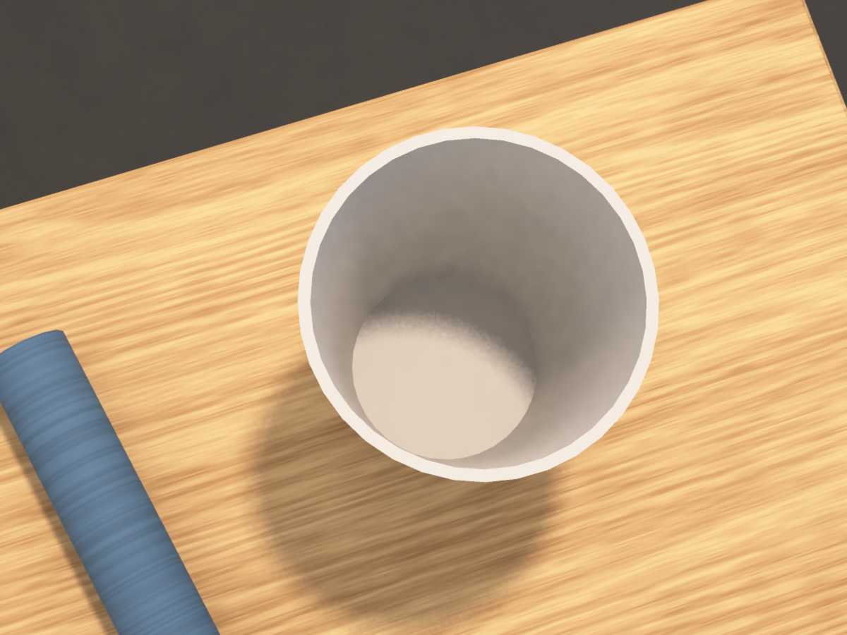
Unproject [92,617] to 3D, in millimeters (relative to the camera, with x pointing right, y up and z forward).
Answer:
(-95, -86, 485)

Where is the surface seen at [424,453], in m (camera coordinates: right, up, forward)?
(0.000, -0.040, 0.497)

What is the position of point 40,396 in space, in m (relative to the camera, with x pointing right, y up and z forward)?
(-0.107, -0.022, 0.471)

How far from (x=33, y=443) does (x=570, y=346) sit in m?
0.153

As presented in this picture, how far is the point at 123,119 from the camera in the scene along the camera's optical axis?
146.7cm

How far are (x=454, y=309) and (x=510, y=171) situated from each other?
0.084 meters

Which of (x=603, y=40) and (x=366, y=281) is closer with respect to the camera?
(x=366, y=281)

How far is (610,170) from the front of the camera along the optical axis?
20.57 inches

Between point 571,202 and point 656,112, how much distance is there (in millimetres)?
110

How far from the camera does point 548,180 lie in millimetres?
427

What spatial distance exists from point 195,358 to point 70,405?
0.045 m

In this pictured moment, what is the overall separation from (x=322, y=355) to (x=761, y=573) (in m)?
0.169

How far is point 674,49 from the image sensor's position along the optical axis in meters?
0.532

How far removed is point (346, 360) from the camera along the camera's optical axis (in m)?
0.486

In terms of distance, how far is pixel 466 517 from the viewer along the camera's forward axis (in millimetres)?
498

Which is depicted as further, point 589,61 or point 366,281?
point 589,61

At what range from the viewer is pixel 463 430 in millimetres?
499

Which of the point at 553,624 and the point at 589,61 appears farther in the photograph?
the point at 589,61

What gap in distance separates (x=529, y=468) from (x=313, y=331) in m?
0.061

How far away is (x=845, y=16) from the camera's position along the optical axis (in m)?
1.536

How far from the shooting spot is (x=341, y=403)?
0.399 metres
